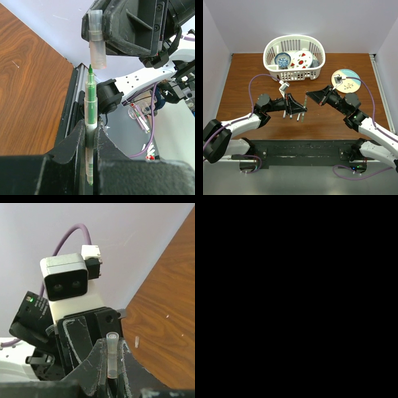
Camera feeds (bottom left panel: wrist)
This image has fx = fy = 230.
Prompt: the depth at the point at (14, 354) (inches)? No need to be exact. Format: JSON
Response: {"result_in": 14}

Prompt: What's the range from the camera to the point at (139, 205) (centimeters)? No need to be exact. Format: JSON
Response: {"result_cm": 75}

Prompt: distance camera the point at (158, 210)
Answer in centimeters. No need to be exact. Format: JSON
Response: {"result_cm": 77}

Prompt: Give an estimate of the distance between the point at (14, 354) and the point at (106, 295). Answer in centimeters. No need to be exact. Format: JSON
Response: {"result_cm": 46}

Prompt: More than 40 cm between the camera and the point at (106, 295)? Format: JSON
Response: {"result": true}

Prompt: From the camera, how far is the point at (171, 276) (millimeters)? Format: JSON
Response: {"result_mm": 657}

